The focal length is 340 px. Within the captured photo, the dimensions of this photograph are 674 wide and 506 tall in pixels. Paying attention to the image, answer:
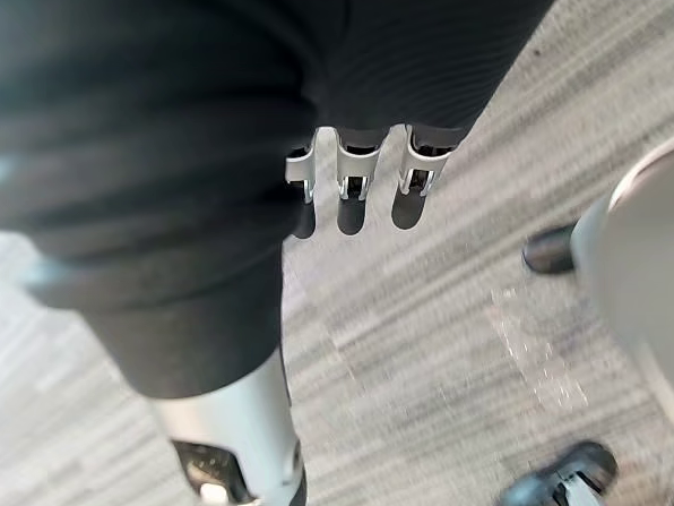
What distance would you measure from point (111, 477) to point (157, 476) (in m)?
0.159

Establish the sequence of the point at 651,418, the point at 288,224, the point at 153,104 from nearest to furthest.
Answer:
the point at 153,104, the point at 288,224, the point at 651,418

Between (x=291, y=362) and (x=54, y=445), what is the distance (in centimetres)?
79.3

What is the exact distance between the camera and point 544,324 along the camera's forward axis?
1.700ft

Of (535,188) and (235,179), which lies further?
(535,188)

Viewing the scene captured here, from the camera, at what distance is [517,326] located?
1.740ft

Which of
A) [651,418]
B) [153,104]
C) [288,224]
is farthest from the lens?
[651,418]

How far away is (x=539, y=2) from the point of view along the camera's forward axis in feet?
0.210

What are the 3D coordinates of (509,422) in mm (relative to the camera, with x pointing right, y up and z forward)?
(267, -263, 528)

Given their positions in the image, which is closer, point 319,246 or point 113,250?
point 113,250

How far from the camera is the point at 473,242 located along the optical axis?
55.6 centimetres

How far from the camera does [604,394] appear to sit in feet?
1.606

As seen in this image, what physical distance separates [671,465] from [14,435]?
1534mm

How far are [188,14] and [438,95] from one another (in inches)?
2.42

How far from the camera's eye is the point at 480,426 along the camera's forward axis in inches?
21.34

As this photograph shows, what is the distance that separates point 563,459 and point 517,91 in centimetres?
55.0

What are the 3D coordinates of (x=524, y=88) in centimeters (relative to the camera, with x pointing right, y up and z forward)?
(28.2, 24.6, 53.6)

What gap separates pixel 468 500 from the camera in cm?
54.2

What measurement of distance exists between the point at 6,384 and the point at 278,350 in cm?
141.3

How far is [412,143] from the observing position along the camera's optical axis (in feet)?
0.456

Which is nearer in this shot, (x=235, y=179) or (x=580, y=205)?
(x=235, y=179)

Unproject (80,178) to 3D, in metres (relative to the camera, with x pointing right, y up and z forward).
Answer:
(-0.030, 0.009, 0.040)

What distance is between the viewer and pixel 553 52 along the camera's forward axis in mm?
525
